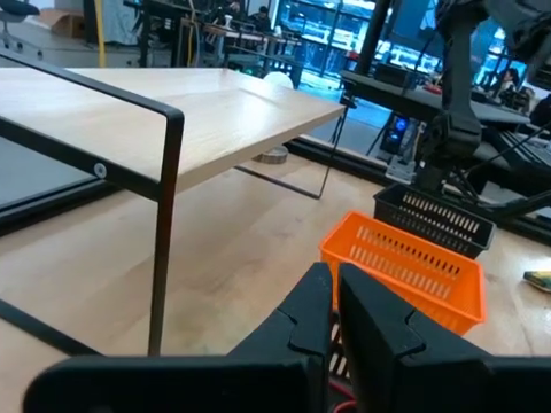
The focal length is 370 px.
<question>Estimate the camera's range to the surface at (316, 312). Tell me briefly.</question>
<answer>The camera sees the surface at (316, 312) at a depth of 7.2 cm.</answer>
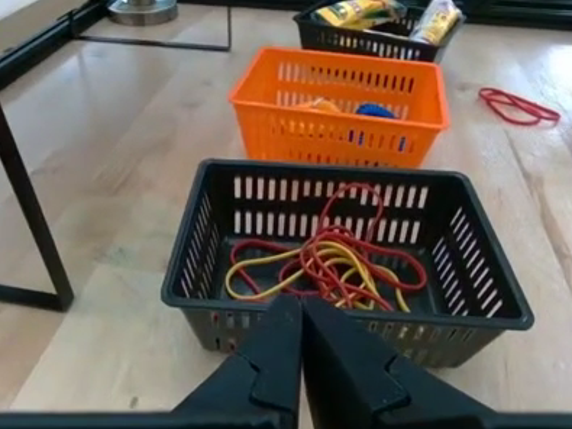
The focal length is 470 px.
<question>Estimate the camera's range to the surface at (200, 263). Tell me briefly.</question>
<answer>The camera sees the surface at (200, 263) at a depth of 25.3 cm.</answer>
